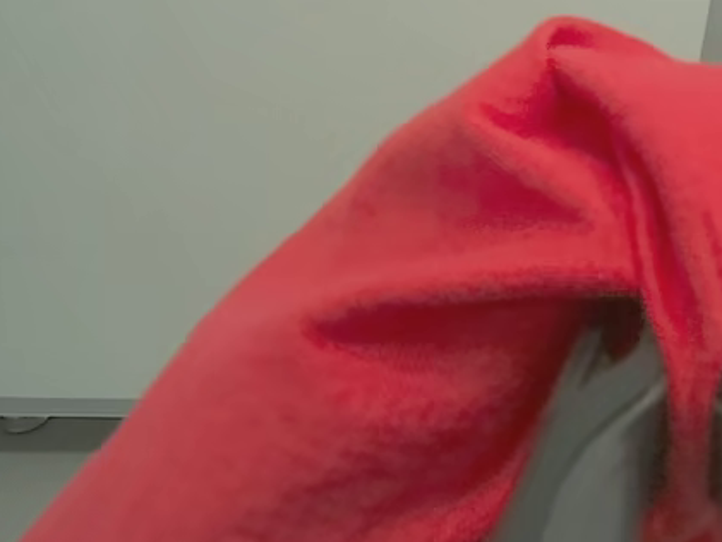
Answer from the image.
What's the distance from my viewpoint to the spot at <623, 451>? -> ~73 millimeters
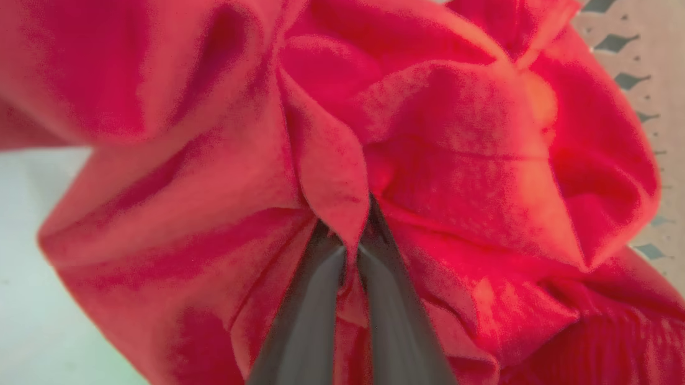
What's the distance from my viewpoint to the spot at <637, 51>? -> ~80 millimeters
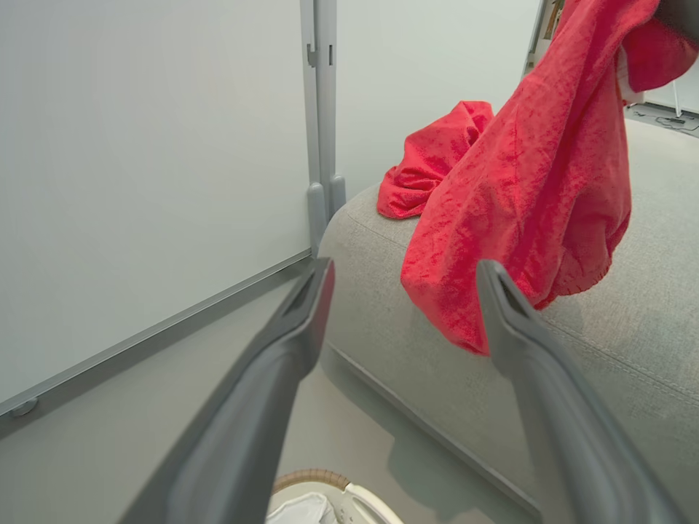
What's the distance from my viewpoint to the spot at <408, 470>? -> ~525 millimeters
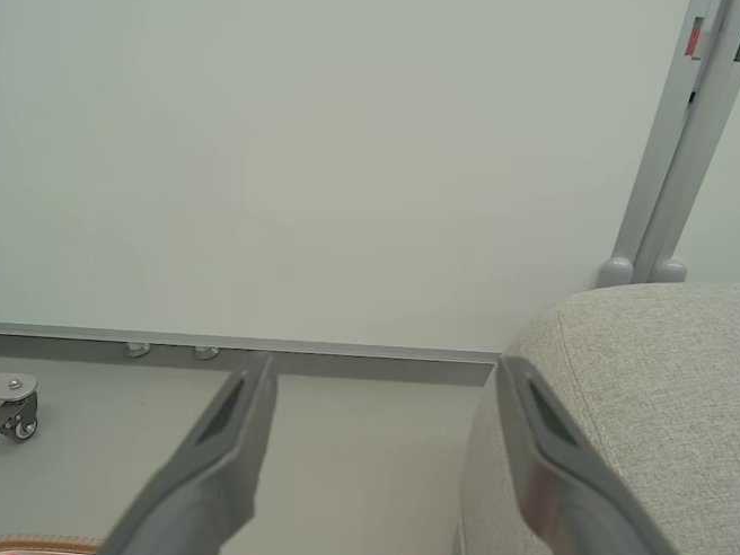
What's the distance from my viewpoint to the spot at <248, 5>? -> ~574 millimeters
